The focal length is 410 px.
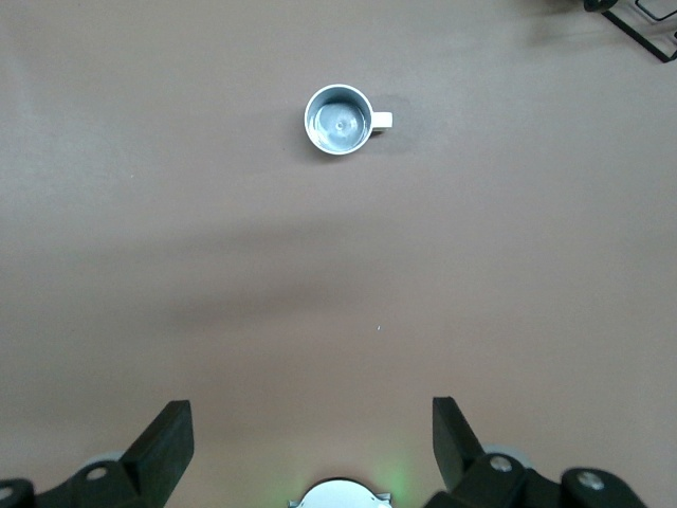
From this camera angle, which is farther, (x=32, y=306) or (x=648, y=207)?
(x=32, y=306)

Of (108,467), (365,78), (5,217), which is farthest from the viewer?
(5,217)

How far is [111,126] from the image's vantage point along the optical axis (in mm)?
590

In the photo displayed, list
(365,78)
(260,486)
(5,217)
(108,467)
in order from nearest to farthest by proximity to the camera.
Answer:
(108,467) < (365,78) < (5,217) < (260,486)

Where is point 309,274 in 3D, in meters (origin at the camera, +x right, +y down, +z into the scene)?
(-0.049, 0.029, 0.638)

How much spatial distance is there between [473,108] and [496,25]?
109 mm

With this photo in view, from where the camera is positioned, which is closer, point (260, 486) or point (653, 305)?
point (653, 305)

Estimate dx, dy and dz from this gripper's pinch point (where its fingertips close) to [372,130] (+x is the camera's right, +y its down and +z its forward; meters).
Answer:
(0.056, -0.237, 0.417)

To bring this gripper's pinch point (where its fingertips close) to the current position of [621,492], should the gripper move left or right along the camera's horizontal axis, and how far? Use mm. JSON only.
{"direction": "right", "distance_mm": 74}

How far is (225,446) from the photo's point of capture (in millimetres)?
711

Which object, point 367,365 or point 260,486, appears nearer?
point 367,365

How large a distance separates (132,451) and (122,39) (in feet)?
2.038

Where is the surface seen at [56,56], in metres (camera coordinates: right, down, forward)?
(-0.399, -0.279, 0.568)

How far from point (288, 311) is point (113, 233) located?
0.295m

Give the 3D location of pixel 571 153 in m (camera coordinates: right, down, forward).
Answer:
(0.332, -0.146, 0.585)

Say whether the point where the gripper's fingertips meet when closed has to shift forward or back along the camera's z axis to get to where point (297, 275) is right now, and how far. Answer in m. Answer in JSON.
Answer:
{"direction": "forward", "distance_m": 0.475}

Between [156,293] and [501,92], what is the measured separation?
60.0 centimetres

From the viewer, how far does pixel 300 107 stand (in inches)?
22.90

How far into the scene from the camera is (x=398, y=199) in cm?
60.7

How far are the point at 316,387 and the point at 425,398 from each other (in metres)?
0.182

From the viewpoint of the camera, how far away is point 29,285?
0.649 meters

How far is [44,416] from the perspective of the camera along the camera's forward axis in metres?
0.706

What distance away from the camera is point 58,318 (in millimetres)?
661

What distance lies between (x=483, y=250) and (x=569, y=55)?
0.290 metres

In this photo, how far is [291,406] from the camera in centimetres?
69.0

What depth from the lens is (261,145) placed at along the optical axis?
59.5 cm

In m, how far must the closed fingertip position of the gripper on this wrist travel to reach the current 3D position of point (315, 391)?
0.545
